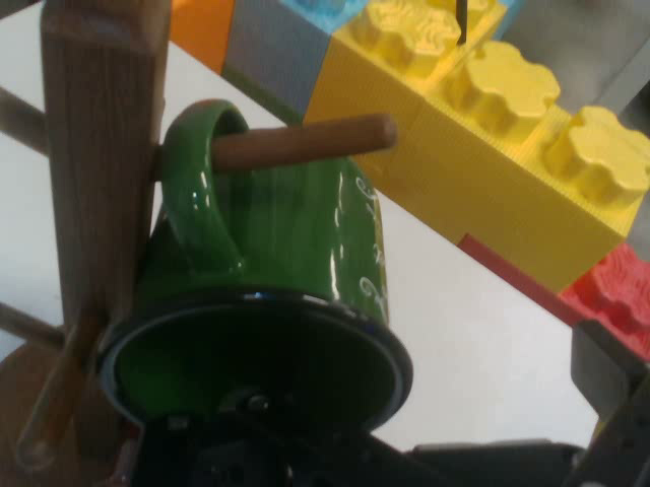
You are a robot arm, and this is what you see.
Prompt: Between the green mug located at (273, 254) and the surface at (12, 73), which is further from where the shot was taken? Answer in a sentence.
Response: My answer is the surface at (12, 73).

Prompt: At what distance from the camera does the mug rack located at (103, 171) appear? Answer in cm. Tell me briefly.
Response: 15.8 centimeters or so.

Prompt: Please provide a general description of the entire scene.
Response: A glossy green mug with a dark rim hangs by its handle on a peg of a wooden rack, with its open end facing the camera. Large toy-style building blocks in yellow, red and other colours stand behind it on a white surface. Dark parts of a gripper are visible along the bottom and at the lower right.

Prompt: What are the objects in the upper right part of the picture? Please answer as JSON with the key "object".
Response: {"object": "large toy-style building blocks"}

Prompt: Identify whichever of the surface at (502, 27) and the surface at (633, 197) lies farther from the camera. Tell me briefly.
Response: Farther: the surface at (502, 27)

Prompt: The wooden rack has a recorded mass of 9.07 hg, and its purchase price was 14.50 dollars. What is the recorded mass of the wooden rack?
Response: 9.07 hg

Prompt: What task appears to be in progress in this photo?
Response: A gripper appears to be hanging a mug on a wooden rack or removing it from one.

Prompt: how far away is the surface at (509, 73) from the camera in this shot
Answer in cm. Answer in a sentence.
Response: The depth is 79.5 centimeters.

